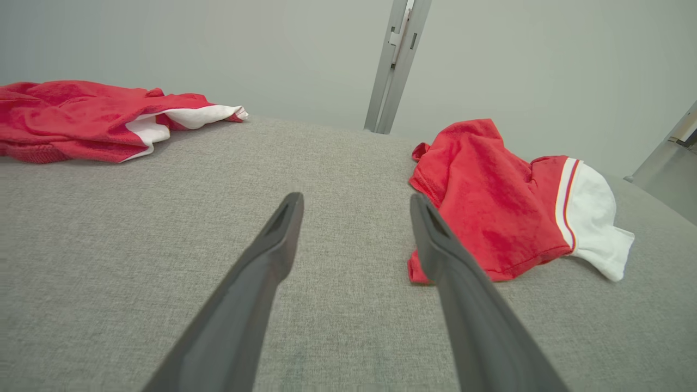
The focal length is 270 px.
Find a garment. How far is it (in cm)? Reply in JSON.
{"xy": [526, 211], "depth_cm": 23.9}
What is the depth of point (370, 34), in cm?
61.5
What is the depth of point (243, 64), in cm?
63.8
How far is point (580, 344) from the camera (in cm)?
19.2
